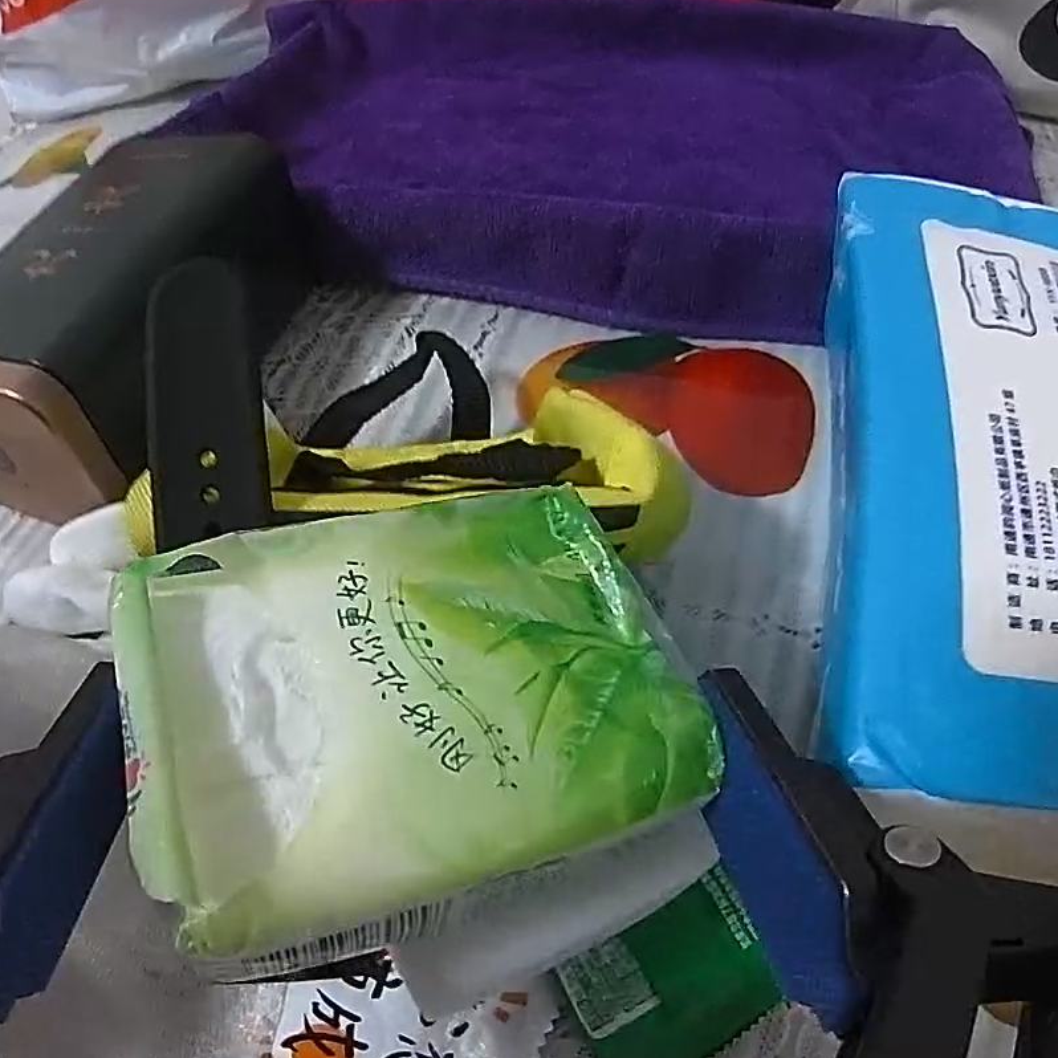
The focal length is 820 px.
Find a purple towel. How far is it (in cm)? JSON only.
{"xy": [641, 143], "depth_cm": 30.6}
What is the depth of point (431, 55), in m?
0.390
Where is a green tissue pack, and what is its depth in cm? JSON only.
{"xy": [415, 727], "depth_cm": 9.6}
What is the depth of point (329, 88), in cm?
38.3
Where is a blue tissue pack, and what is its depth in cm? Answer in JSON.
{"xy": [1052, 515], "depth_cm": 10.8}
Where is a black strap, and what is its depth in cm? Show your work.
Location: (203, 409)
Opposite edges: (146, 408), (260, 395)
Size in pixels = √((260 - 146)² + (408 - 395)²) = 115 px
True size ≈ 2.0 cm
Depth = focal length × true size / size in pixels = 820 × 2.0 / 115 = 14.3 cm
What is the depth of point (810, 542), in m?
0.182
